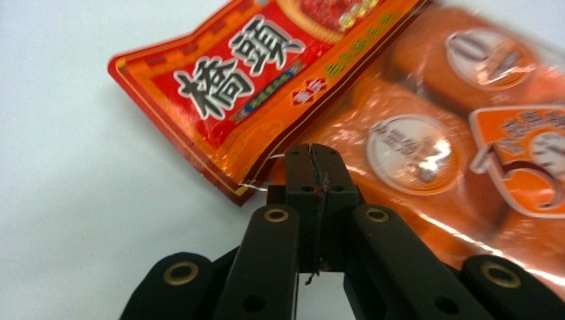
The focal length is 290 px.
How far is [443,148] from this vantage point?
112mm

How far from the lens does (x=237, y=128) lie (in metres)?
0.13

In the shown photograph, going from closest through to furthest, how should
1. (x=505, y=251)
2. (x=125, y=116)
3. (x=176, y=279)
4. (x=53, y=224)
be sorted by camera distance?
(x=176, y=279), (x=505, y=251), (x=53, y=224), (x=125, y=116)

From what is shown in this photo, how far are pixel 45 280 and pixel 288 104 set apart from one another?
0.395 feet

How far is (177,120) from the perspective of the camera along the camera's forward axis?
0.13 meters

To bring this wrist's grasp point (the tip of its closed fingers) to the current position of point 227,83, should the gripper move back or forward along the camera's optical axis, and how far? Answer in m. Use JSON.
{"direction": "forward", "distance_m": 0.029}

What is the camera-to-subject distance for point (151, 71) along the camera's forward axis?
0.442 feet

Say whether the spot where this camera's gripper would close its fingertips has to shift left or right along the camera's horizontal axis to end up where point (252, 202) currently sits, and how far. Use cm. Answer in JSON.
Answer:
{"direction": "left", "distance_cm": 2.2}

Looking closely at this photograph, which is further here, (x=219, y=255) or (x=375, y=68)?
(x=375, y=68)

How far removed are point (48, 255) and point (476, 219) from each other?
0.16m

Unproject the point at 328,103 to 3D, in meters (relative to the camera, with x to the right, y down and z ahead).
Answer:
(0.021, -0.026, 0.130)

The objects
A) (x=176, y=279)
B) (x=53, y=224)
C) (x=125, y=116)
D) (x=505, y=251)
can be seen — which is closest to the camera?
(x=176, y=279)

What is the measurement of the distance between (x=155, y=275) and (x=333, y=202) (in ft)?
0.15

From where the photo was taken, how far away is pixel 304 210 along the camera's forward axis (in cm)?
7.8

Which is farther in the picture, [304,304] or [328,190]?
[304,304]

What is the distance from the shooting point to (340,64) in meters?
0.14

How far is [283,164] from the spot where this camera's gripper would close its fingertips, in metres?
0.01

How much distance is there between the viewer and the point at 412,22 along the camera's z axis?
152 mm

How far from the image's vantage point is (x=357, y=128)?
0.12 meters

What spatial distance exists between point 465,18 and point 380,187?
110 millimetres

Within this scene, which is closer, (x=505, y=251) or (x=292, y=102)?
(x=505, y=251)

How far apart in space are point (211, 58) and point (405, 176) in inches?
4.29

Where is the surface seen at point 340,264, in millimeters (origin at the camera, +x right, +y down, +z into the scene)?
(16, 29, 80)

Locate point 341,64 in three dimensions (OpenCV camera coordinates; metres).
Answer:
(0.030, -0.048, 0.145)

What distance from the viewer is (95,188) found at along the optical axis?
127mm

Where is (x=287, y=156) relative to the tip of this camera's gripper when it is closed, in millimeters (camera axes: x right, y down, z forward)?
(-8, -9, -18)

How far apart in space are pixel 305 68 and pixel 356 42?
0.03 metres
